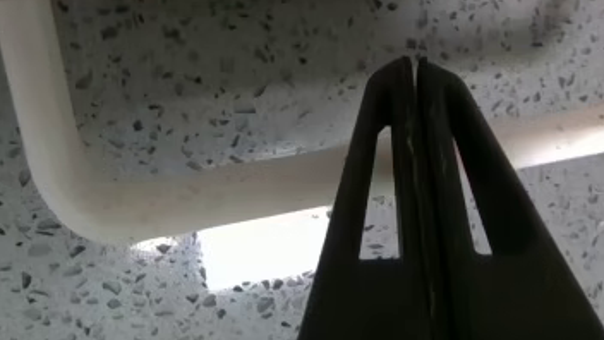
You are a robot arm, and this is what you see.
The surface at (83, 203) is 4 centimetres above the countertop.
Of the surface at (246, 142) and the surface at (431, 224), the surface at (246, 142) is lower.
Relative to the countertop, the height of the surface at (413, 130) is 6 centimetres.
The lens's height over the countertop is 15 centimetres.
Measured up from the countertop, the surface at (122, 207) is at 4 centimetres.
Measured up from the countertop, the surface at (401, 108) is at 5 centimetres.
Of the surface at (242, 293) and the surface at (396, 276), the surface at (396, 276) is higher.
